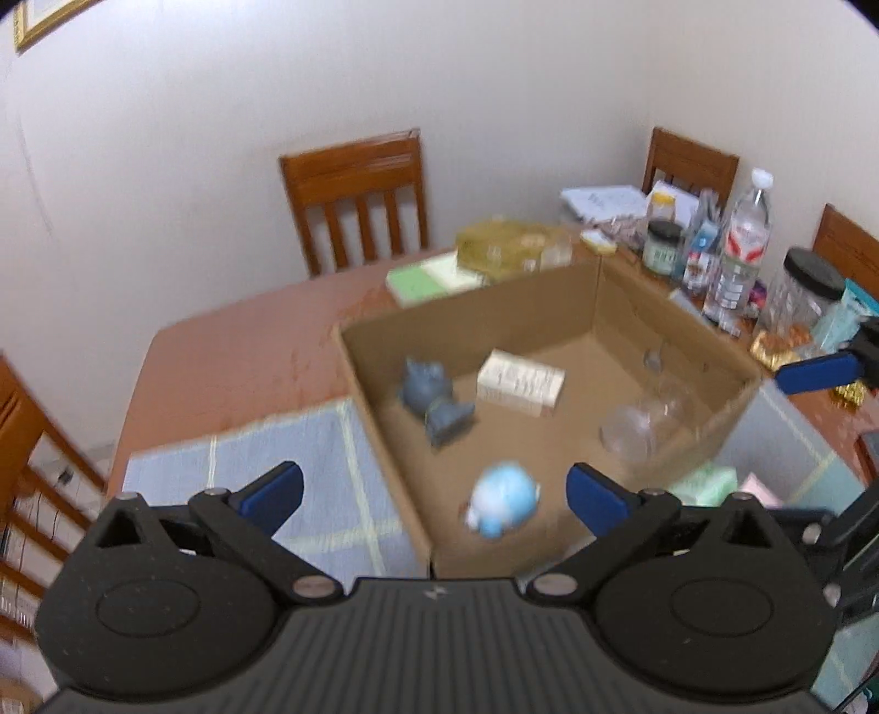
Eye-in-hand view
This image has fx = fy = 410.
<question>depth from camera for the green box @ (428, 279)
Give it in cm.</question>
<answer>55.4</answer>
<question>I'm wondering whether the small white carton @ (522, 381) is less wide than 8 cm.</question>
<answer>yes</answer>
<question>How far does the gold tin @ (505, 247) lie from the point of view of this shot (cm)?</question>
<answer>48.6</answer>
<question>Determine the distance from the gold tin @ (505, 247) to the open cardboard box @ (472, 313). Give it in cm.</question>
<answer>15.6</answer>
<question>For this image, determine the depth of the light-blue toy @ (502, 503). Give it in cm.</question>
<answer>27.1</answer>
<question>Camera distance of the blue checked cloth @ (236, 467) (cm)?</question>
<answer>35.6</answer>
